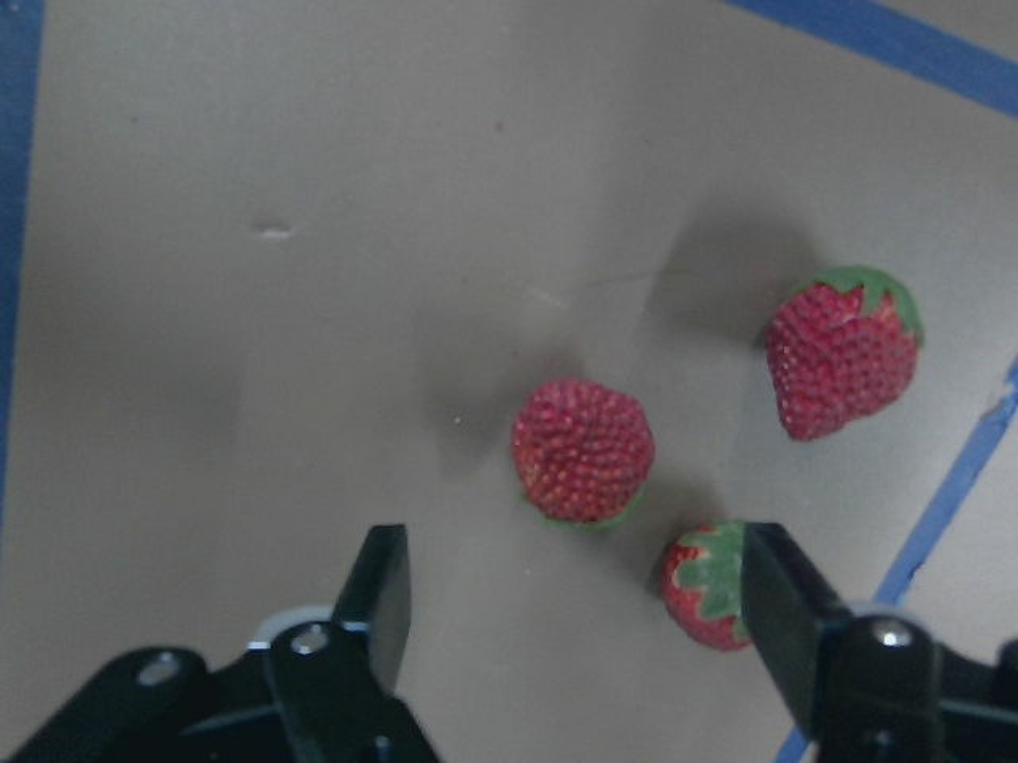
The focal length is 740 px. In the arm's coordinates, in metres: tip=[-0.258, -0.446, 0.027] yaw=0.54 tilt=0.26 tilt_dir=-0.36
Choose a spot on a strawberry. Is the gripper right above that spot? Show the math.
Strawberry: pixel (847, 334)
Where the gripper would land: (551, 486)
Offset right in the picture ≈ 0.056 m
Offset up in the picture ≈ 0.045 m
Picture right, in the arm's axes = (cos(yaw), sin(yaw)) = (cos(0.54), sin(0.54)) = (0.858, 0.514)
Picture up, in the arm's axes = (-sin(yaw), cos(yaw)) = (-0.514, 0.858)
Move = offset right · picture right + offset up · picture up = 0.056 · (0.858, 0.514) + 0.045 · (-0.514, 0.858) = (0.025, 0.067) m
Goal = tip + move = (-0.258, -0.446) + (0.025, 0.067) = (-0.233, -0.379) m
Distance to move = √(0.025² + 0.067²) = 0.072 m
Lined up (within 0.02 m)? 0.072 ≥ 0.02, so no
